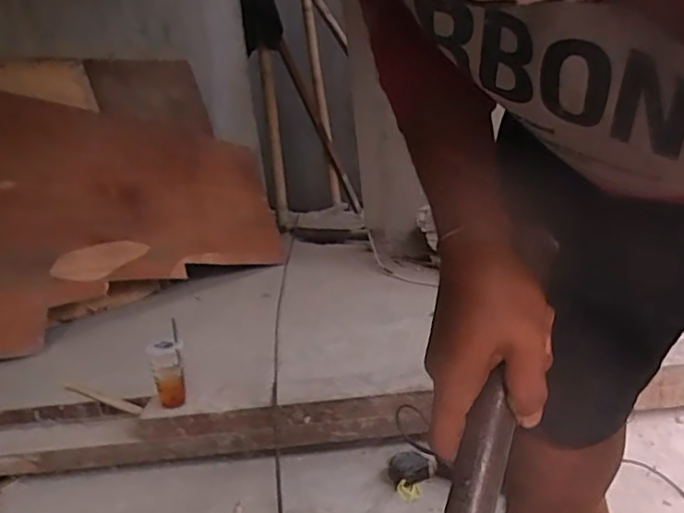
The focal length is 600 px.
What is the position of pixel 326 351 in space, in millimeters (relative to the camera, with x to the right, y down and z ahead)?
(-54, 337, 2144)

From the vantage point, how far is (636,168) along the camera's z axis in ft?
0.900

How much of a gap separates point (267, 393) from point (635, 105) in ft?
4.138

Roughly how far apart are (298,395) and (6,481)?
26.86 inches

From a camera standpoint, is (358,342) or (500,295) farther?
(358,342)

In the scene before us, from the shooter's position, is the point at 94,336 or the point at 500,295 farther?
the point at 94,336

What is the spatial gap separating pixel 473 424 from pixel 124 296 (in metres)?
2.432

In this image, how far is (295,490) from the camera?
1.263 m

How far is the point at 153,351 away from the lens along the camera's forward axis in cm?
143.4

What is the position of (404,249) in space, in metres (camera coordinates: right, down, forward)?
(0.304, -0.033, 2.867)

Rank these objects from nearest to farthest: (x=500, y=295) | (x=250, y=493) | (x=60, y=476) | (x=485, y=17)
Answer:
(x=485, y=17) → (x=500, y=295) → (x=250, y=493) → (x=60, y=476)

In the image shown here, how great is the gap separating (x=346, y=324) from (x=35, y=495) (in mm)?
1228

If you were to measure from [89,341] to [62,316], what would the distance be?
0.604 ft

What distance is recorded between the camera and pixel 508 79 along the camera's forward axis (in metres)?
0.273

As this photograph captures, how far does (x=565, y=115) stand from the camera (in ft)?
0.872

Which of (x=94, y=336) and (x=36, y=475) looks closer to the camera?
(x=36, y=475)

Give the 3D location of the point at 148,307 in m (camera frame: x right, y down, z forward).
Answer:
(-0.793, 0.211, 2.533)

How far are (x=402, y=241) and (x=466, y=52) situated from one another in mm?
2639

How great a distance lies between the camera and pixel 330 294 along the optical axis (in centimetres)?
253.4

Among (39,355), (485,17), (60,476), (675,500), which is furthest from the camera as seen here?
(39,355)

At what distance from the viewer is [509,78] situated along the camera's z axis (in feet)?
0.894

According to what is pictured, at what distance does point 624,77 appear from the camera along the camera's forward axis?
0.233 meters

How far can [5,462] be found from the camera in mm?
1465
